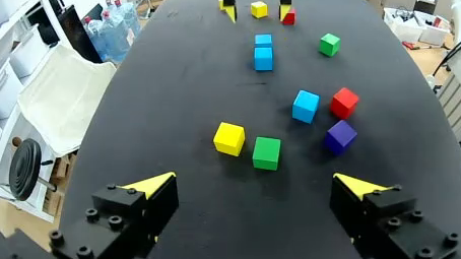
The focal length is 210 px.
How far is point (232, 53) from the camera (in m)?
0.421
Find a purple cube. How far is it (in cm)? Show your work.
Pixel: (341, 134)
Endpoints: (328, 148), (350, 126)
Apparent size = sqrt((350 - 328)^2 + (148 - 126)^2) = 31 px
Actual size ≈ 4.0 cm
Distance = focal length * actual size / apparent size = 210 * 4.0 / 31 = 27.1 cm
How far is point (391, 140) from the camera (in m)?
0.269
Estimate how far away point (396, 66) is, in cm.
37.2
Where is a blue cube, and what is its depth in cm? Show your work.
Pixel: (306, 105)
Endpoints: (299, 120), (310, 92)
Apparent size = sqrt((310 - 299)^2 + (120 - 92)^2) = 30 px
Actual size ≈ 4.2 cm
Distance = focal length * actual size / apparent size = 210 * 4.2 / 30 = 29.4 cm
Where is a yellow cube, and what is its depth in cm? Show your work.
Pixel: (228, 139)
Endpoints: (225, 152), (233, 125)
Apparent size = sqrt((233 - 225)^2 + (152 - 125)^2) = 28 px
Actual size ≈ 3.7 cm
Distance = focal length * actual size / apparent size = 210 * 3.7 / 28 = 27.8 cm
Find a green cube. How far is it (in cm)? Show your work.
Pixel: (267, 147)
Endpoints: (264, 169), (268, 138)
Apparent size = sqrt((268 - 264)^2 + (169 - 138)^2) = 31 px
Actual size ≈ 3.9 cm
Distance = focal length * actual size / apparent size = 210 * 3.9 / 31 = 26.4 cm
